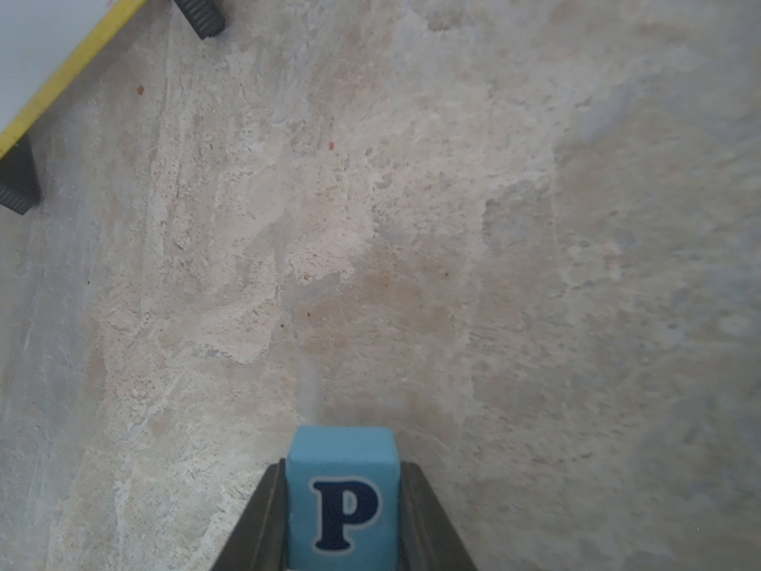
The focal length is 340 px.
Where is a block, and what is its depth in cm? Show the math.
Location: (343, 461)
Endpoints: (288, 498), (398, 498)
Size in pixels = 398 − 288 = 110 px
Actual size ≈ 2.5 cm
Distance from the camera = focal length × actual size ÷ size in pixels = 340 × 2.5 ÷ 110 = 7.7 cm
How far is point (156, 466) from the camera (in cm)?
14.8
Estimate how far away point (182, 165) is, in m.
0.156
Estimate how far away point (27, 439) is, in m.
0.188
